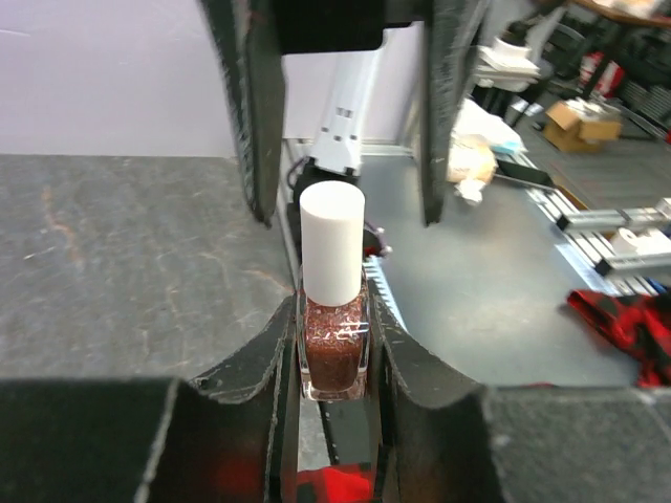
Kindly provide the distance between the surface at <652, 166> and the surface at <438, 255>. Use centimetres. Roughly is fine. 319 cm
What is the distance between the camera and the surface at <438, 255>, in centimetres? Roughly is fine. 64 cm
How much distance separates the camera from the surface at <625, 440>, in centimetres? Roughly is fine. 3 cm
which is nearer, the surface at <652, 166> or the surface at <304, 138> the surface at <304, 138>
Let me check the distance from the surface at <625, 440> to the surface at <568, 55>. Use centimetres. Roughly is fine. 440 cm
